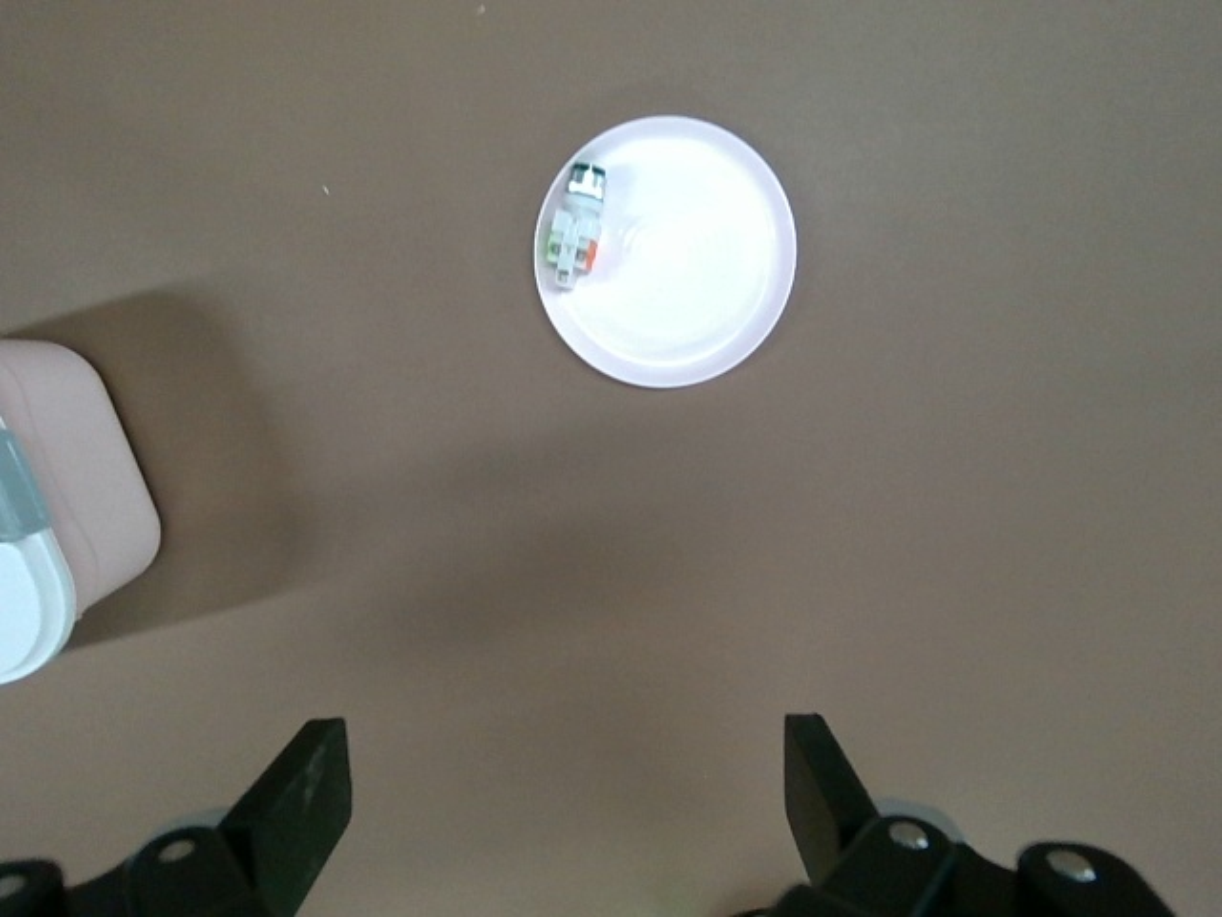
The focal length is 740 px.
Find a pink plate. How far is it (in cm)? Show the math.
Location: (707, 249)
Endpoints: (665, 117), (665, 388)
Size in the image = 388 - 117 = 271 px
Real size ≈ 18.8 cm
Depth = focal length × real size / size in the image = 740 × 18.8 / 271 = 51.3 cm
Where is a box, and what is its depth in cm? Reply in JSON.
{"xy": [58, 516], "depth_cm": 47.4}
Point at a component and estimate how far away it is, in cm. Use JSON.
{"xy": [573, 230], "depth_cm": 50.0}
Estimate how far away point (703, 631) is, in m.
0.594
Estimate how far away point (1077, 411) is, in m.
0.543
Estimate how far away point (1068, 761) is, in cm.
60.0
